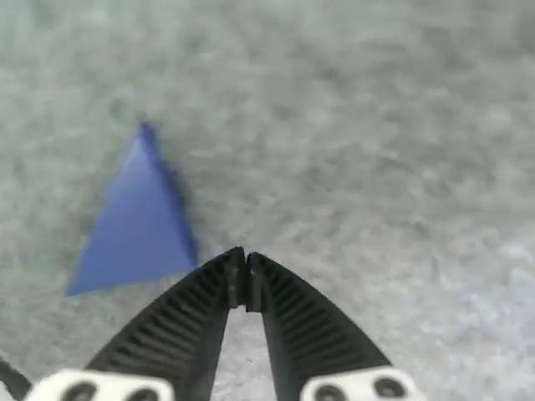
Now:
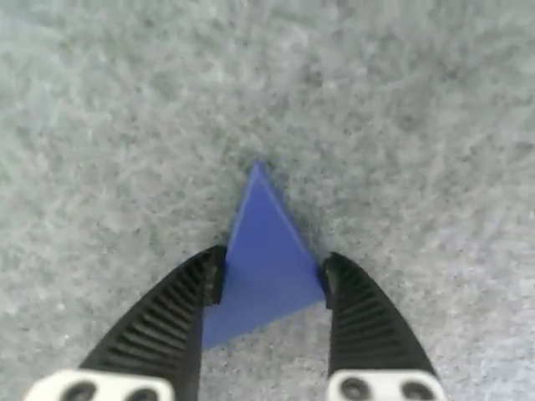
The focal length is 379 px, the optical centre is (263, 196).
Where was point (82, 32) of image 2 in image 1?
out of view
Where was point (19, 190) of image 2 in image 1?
out of view
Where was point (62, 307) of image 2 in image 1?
out of view
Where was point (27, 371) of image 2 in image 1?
out of view
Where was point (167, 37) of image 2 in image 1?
out of view
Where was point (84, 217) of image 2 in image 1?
out of view
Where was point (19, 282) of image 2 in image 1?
out of view
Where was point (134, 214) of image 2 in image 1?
out of view
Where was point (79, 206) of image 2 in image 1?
out of view
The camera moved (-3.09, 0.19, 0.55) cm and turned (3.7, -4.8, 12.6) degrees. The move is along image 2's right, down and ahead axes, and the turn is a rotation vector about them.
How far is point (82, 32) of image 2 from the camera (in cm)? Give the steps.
In image 1: out of view, so can't triangulate
Depth ≈ 9.6 cm
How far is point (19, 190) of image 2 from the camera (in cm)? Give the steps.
In image 1: out of view, so can't triangulate
Depth ≈ 11.1 cm
